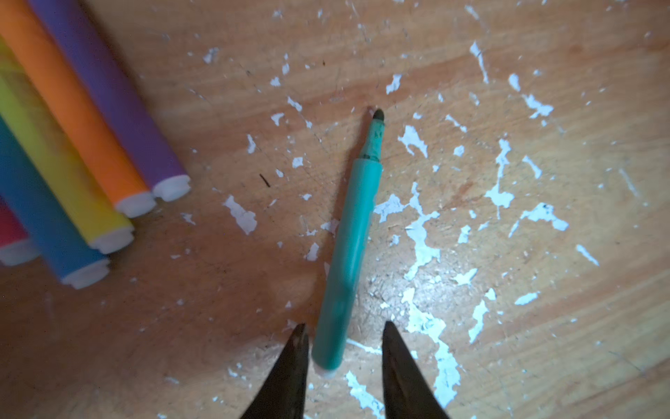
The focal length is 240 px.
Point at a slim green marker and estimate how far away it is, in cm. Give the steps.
Location: (366, 170)
Edges: (336, 239), (365, 245)
Apparent size = √((365 - 336)² + (245 - 239)²) = 30 px
Actual size ≈ 1.4 cm
Depth = focal length · actual size / apparent size = 240 · 1.4 / 30 = 11.2 cm
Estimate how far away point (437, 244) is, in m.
0.130
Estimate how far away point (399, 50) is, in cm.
12.7
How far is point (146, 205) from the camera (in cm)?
10.5
